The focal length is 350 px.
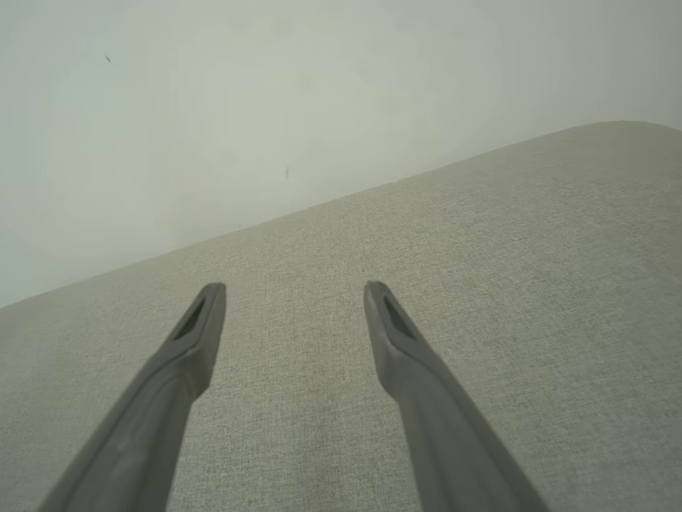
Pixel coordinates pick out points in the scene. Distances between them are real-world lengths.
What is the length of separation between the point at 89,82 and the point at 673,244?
66.1 centimetres

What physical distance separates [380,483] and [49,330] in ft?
1.26

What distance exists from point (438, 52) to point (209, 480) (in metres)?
0.55

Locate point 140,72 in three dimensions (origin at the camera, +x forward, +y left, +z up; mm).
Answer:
(457, 284, 261)

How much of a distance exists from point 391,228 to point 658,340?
0.19 meters

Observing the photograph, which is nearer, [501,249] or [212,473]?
[212,473]

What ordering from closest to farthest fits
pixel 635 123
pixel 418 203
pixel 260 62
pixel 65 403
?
pixel 65 403, pixel 418 203, pixel 635 123, pixel 260 62

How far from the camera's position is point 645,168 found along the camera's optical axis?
31.2 centimetres

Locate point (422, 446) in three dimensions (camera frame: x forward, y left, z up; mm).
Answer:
(68, -15, -36)

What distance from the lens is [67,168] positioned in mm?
517

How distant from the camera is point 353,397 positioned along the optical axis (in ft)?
0.66

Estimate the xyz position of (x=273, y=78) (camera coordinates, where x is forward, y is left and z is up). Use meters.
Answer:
(0.482, 0.096, 0.252)

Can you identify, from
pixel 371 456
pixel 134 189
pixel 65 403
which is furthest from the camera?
pixel 134 189

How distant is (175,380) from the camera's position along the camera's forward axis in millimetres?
70

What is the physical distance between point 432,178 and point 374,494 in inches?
12.84

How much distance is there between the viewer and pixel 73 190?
538mm

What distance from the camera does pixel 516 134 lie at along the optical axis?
56.6 centimetres

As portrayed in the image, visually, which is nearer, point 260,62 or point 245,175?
point 260,62

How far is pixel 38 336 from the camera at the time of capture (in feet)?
1.11

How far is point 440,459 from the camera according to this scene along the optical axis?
0.06 metres

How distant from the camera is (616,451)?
0.16 meters

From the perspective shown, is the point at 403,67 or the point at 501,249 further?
the point at 403,67

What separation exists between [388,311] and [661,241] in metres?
0.24
